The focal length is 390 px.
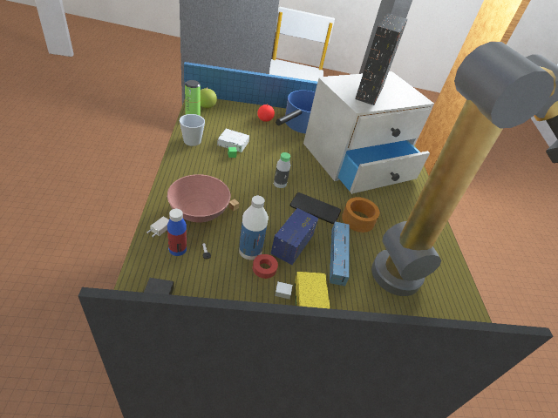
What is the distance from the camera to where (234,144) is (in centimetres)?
132.3

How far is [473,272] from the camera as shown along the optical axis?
2388 mm

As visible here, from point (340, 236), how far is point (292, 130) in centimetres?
58.2

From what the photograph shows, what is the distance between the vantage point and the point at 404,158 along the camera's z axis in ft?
4.079

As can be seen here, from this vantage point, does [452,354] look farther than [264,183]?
No

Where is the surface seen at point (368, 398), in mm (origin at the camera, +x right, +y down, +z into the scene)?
(243, 515, 1049)

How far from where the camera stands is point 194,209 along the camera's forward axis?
1104 millimetres

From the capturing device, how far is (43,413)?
4.942ft

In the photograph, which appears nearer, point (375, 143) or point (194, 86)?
point (375, 143)

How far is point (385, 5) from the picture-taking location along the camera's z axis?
2.548 meters

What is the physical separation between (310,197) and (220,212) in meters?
0.315

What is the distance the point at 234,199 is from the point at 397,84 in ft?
2.251

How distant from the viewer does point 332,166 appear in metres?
1.293

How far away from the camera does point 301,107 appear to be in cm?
158.6

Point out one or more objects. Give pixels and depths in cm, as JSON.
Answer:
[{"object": "bottle", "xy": [282, 171], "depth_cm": 118.6}, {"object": "phone", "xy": [316, 207], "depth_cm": 118.0}, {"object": "can", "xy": [192, 97], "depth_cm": 137.3}, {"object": "box", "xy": [294, 236], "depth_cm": 99.3}]

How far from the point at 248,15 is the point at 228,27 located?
0.147 meters

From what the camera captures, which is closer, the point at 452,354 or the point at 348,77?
the point at 452,354

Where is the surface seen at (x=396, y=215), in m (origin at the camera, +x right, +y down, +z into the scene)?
(0.371, 0.021, 1.223)
